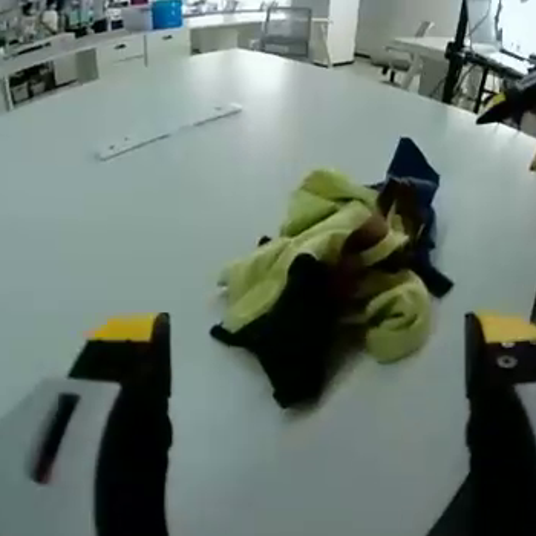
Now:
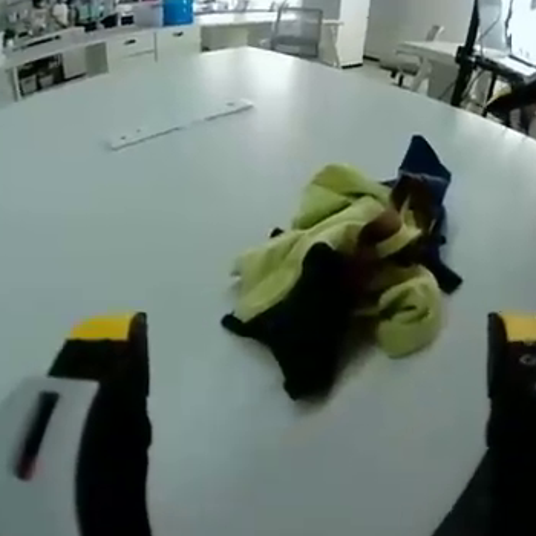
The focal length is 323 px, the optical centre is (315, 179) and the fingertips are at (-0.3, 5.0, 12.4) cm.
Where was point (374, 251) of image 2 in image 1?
[359, 260]
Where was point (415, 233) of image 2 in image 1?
[402, 239]
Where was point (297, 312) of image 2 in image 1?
[280, 323]
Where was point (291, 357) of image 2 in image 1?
[279, 367]
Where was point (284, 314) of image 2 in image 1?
[267, 326]
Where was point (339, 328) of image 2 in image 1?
[327, 336]
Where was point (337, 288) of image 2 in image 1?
[322, 297]
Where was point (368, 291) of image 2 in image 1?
[355, 299]
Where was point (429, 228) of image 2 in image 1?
[417, 233]
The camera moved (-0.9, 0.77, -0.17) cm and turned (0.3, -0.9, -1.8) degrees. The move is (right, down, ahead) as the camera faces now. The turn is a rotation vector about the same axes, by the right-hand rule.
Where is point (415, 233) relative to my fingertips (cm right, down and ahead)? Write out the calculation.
In image 1: (402, 239)
Lens distortion: small
Corrected for the turn = (402, 239) rotated by (-0.3, 0.9, 1.8) degrees = (406, 244)
Disparity in y = 244 − 233 = 11 px
Pixels from centre = 244 − 179 = 65 px
Depth = (focal length × move down − pixels from centre × move ahead) ÷ disparity = (323 × 0.77 − 65 × (-0.17)) ÷ 11 = (248.71 − (-11.05)) ÷ 11 = 259.76 ÷ 11 = 23.6 cm
Right of the camera ≈ 7.6 cm
Down from the camera ≈ 4.1 cm
Offset = (right, down, depth) − fingertips = (7.6, 4.1, 23.6) − (-0.3, 5.0, 12.4) = (7.9, -0.9, 11.2) cm
If I closed now, would that point be between the fingertips? no
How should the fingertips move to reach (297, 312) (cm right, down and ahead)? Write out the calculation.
In image 1: (280, 323)
Lens distortion: too large to triangulate
Depth ≈ 19.8 cm
Right of the camera ≈ -1.2 cm
Down from the camera ≈ 8.6 cm
Offset = (right, down, depth) − fingertips = (-1.2, 8.6, 19.8) − (-0.3, 5.0, 12.4) = (-0.9, 3.6, 7.4) cm
If I closed now, would that point be between the fingertips? no
